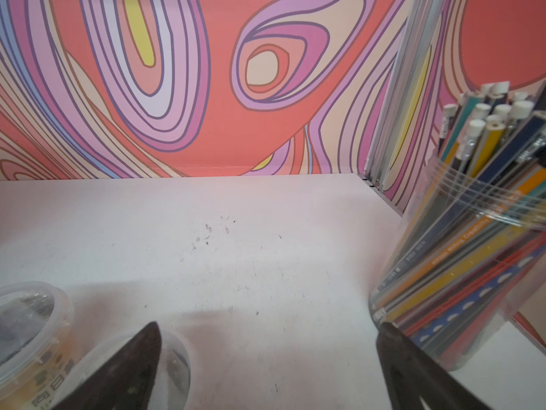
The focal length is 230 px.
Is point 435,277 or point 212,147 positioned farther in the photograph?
point 212,147

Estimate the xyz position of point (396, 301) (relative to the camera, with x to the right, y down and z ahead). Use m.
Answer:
(0.106, 0.077, 0.199)

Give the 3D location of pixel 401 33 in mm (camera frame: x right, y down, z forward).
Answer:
(234, -292, 423)

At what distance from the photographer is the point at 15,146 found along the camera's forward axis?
1.348 ft

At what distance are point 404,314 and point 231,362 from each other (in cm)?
14.5

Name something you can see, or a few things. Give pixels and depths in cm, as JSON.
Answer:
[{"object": "pencil cup", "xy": [501, 231], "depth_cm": 13.4}]

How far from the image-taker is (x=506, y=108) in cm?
12.2

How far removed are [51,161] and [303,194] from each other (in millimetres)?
488

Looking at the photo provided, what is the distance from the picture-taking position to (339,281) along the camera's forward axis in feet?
0.84

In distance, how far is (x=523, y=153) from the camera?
115mm

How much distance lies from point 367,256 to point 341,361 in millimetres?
136

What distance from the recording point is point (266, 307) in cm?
22.5

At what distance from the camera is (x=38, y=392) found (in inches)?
5.35

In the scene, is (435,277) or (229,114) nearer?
(435,277)

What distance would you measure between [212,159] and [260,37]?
22.5cm

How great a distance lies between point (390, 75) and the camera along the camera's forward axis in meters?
0.46

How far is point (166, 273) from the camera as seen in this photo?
0.25 metres

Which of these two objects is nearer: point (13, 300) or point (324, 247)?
point (13, 300)
